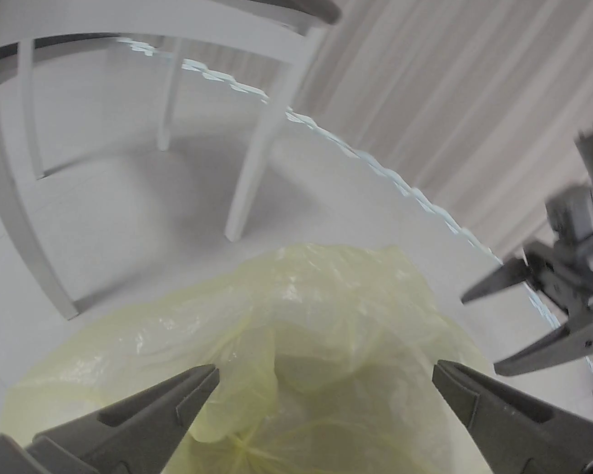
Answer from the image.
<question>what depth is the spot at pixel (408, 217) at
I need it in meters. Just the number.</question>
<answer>0.99</answer>
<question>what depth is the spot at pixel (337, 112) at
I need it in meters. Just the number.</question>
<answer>1.19</answer>
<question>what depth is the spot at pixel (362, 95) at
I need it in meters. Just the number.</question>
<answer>1.10</answer>
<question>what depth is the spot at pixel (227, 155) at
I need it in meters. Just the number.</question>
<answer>0.72</answer>
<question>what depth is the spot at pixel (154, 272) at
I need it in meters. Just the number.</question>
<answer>0.38</answer>
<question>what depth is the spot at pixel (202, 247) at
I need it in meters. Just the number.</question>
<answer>0.45</answer>
